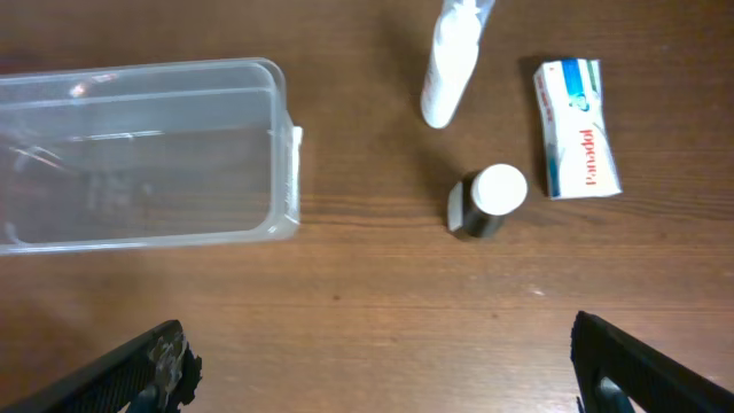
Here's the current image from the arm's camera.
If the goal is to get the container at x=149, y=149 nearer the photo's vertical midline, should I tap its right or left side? left
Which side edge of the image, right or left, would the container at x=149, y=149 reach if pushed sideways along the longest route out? right
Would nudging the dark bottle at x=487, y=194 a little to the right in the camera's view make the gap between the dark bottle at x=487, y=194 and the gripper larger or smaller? larger
